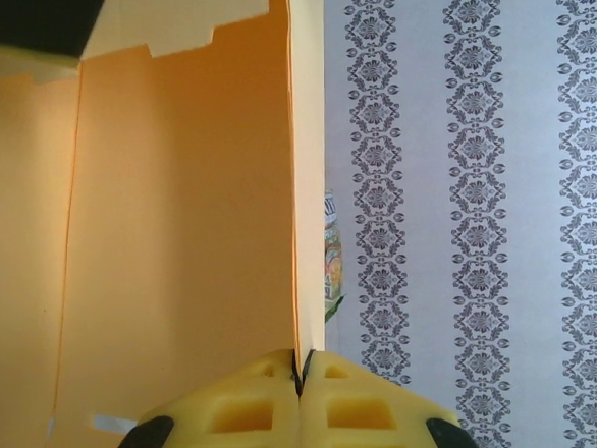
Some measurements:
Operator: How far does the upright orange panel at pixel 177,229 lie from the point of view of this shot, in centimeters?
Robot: About 15 centimeters
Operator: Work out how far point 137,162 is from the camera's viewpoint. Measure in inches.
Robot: About 6 inches
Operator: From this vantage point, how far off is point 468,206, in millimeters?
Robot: About 543 millimeters
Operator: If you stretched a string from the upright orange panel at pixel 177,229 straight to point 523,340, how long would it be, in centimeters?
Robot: About 54 centimeters
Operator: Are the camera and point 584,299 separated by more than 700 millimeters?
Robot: No
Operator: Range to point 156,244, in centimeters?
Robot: About 15 centimeters
